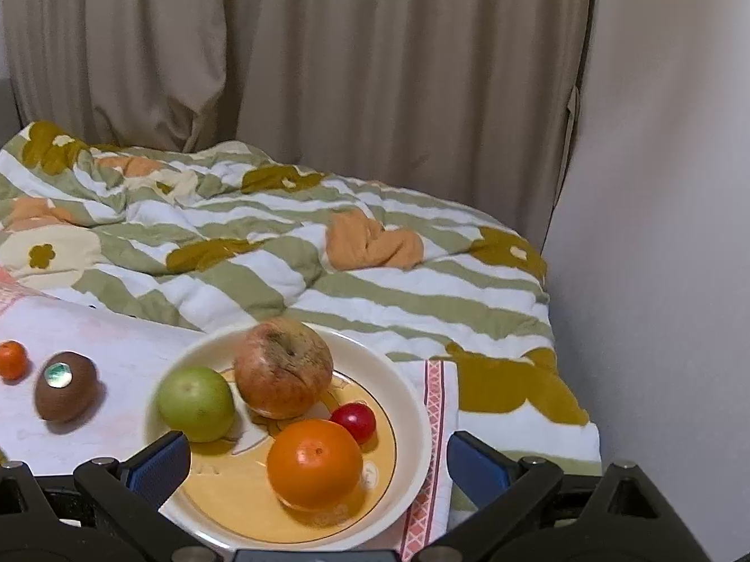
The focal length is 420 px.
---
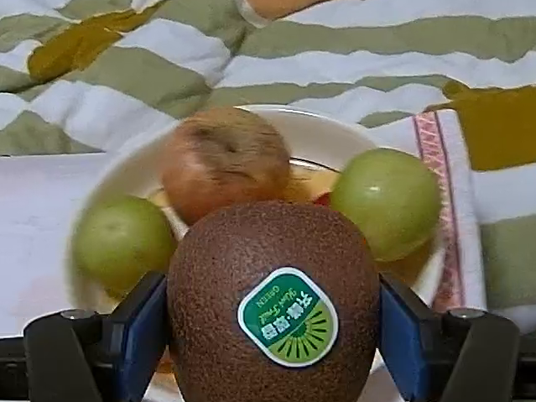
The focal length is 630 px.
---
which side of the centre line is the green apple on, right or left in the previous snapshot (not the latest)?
Left.
